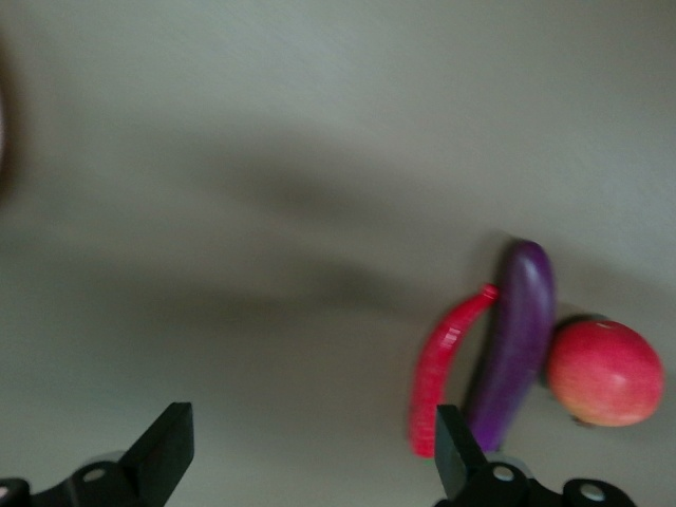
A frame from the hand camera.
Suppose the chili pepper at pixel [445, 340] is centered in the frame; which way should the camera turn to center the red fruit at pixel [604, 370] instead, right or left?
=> right
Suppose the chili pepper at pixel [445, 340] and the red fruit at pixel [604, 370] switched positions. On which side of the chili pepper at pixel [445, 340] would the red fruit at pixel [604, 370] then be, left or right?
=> left
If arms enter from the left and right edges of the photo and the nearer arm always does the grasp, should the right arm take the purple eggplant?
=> yes
